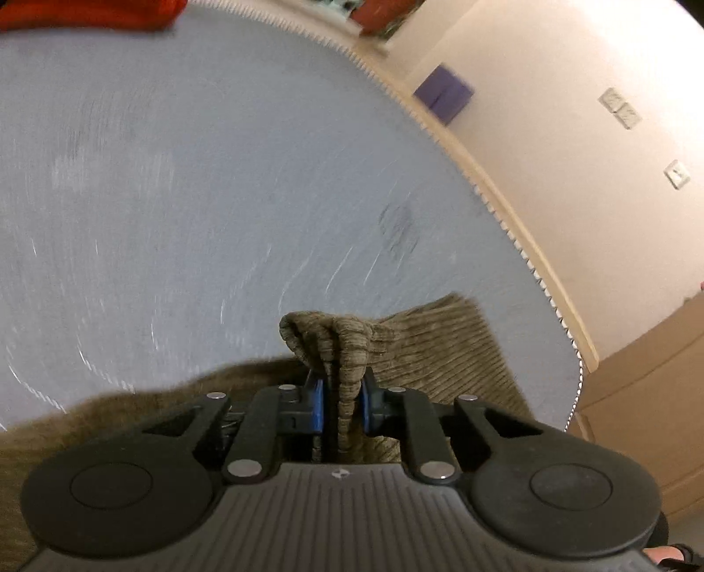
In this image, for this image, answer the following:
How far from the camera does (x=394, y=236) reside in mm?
427

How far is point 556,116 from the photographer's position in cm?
97.9

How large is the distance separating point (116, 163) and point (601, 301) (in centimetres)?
143.8

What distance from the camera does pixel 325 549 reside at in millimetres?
42

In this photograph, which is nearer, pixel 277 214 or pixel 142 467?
pixel 142 467

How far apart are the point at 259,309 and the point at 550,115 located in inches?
54.91

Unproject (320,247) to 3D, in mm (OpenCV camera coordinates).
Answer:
(-25, -48, 332)

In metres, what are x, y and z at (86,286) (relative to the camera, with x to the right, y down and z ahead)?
(-0.175, -0.006, 0.171)

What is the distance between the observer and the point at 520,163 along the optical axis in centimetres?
114.2

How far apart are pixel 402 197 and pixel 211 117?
1.053 ft

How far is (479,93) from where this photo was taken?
1.19 metres

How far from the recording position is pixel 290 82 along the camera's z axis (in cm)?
56.9

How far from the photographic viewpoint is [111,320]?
17.3cm

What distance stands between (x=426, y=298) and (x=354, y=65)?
3.566 ft

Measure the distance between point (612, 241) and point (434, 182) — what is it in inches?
33.97

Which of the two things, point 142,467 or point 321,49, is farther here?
point 321,49

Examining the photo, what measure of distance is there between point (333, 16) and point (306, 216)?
1.25 metres

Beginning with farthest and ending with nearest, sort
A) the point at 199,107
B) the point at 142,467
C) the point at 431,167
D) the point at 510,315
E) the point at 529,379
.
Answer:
the point at 431,167, the point at 510,315, the point at 529,379, the point at 199,107, the point at 142,467

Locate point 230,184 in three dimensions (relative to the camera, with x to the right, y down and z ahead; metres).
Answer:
(-0.117, -0.113, 0.307)

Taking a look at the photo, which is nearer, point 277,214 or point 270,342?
point 270,342

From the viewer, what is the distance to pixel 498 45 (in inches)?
41.43

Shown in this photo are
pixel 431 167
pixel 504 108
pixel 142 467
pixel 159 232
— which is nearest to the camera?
pixel 142 467

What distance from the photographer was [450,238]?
0.54 metres
